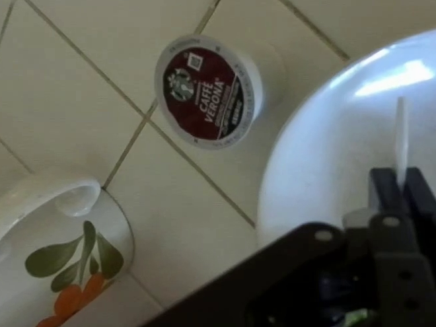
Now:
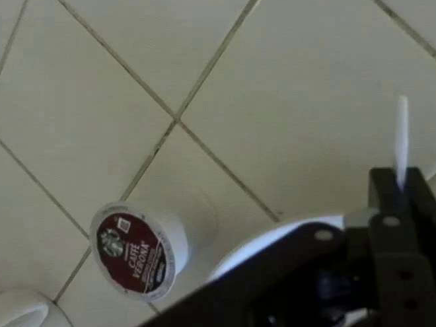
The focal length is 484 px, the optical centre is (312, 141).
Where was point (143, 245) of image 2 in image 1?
[217, 83]
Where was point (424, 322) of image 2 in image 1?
on the gripper
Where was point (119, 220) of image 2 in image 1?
[190, 56]
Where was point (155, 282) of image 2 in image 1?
[230, 125]
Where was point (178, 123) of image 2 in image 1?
out of view
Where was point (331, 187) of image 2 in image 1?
[422, 20]
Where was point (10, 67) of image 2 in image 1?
out of view
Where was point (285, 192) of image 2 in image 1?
[367, 33]
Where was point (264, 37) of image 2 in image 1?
out of view
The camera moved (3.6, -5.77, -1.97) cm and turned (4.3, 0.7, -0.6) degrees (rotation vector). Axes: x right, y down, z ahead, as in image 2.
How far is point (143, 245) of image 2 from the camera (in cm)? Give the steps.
Match in image 1: (217, 83)
Lens distortion: small
Corrected for the turn = (217, 83) rotated by (-4.3, -0.7, 0.6) degrees = (212, 118)
Shift in y = 118 − 245 = -127 px
Pixels from centre = 118 − 141 = -23 px
Depth = (focal length × move down − pixels from centre × move ahead) / shift = (484 × (-5.77) − (-23) × (-1.97)) / (-127) = (-2792.68 − 45.31) / (-127) = -2837.99 / (-127) = 22.3 cm
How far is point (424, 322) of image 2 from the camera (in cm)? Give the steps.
Match in image 1: it moves with the camera, so can't triangulate
Depth ≈ 8.3 cm
